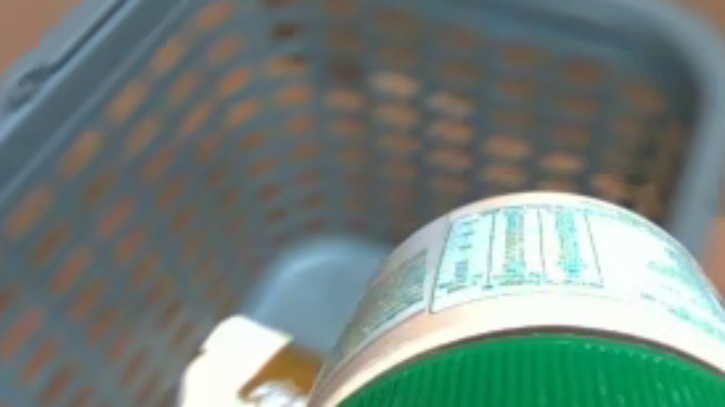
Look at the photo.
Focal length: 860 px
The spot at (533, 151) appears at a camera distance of 0.494 meters.
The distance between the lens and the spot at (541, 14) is 0.426 meters.
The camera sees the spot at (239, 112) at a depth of 0.530 meters.
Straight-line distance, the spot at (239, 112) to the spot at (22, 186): 0.153 meters.
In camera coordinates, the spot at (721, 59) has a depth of 0.374 meters.
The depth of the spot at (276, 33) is 0.508 meters.
